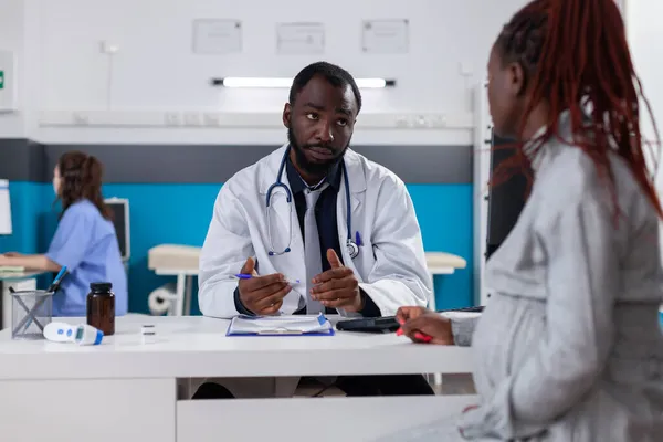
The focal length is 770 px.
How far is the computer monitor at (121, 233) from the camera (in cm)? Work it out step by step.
Edge pixels: (109, 198), (128, 260)
Physical size: about 38.9 cm
Size in the image = sqrt((128 - 109)^2 + (260 - 198)^2) = 65 px
Distance = focal length * physical size / size in the image = 770 * 38.9 / 65 = 460.8 cm
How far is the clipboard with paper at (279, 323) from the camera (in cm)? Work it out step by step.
Edge pixels: (228, 325), (331, 324)
Physical size: about 20.5 cm
Size in the image = sqrt((331 - 228)^2 + (325 - 324)^2) = 103 px
Distance = focal length * physical size / size in the image = 770 * 20.5 / 103 = 153.3 cm
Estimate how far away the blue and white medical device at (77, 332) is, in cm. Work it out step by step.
Edge pixels: (43, 329), (103, 336)
Physical size: about 10.9 cm
Size in the image = sqrt((103 - 43)^2 + (336 - 329)^2) = 60 px
Distance = focal length * physical size / size in the image = 770 * 10.9 / 60 = 139.9 cm
